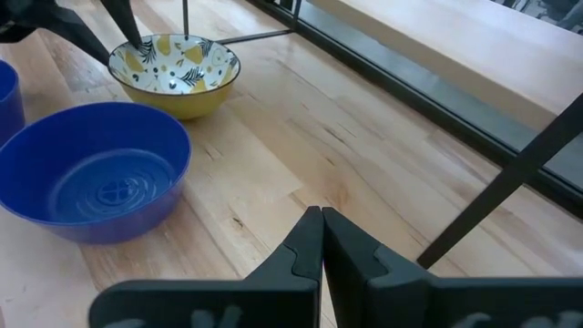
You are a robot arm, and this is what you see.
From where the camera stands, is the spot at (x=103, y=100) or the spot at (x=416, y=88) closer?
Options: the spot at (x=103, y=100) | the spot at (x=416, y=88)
the spot at (x=103, y=100)
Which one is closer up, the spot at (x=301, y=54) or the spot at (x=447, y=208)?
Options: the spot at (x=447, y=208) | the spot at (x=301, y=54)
the spot at (x=447, y=208)
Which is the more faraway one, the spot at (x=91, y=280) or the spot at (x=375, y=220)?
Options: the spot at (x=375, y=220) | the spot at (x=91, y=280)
the spot at (x=375, y=220)
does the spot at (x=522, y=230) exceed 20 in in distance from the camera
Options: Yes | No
No
